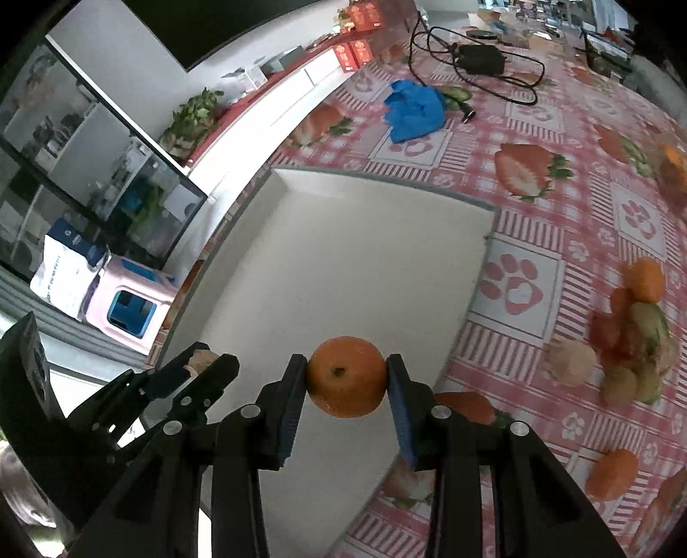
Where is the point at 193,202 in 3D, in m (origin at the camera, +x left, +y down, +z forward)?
(0.869, -0.514, 1.260)

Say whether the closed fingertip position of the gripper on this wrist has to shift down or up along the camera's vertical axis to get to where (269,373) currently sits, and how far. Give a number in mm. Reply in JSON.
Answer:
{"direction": "down", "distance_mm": 24}

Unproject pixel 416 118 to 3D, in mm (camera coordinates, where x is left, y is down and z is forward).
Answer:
(-76, -188, 234)

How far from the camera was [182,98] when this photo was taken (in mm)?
1041

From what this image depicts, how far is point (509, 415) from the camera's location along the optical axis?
12.5 centimetres

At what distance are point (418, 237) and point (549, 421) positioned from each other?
15.9 cm

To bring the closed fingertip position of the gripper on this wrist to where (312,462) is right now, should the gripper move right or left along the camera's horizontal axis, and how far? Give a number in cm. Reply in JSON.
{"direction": "left", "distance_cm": 2.4}

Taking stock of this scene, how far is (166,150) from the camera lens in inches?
42.40

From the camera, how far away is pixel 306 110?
1431 mm

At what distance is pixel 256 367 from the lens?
19.2 cm

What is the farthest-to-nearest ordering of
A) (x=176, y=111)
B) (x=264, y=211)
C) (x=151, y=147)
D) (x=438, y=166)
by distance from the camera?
(x=176, y=111) > (x=151, y=147) > (x=264, y=211) > (x=438, y=166)

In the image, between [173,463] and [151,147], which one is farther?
[151,147]

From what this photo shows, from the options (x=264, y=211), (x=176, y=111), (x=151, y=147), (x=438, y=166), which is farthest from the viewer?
(x=176, y=111)

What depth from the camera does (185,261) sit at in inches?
48.30

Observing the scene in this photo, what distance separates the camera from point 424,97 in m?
0.230

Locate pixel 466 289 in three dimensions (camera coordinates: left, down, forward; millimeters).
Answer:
(-79, -2, 161)

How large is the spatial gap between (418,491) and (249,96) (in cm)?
188.8

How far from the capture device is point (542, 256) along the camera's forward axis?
0.152 metres

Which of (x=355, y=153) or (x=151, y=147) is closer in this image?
(x=355, y=153)

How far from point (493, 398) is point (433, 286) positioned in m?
0.083

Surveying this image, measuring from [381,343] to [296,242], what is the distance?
0.386 feet

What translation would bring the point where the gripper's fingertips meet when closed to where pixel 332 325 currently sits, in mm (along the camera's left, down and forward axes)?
(11, -14, 56)

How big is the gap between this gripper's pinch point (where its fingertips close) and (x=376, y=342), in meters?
0.044

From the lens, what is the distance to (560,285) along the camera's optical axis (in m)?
0.139

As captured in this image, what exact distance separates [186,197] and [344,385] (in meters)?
1.536

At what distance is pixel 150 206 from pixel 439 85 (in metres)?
1.445
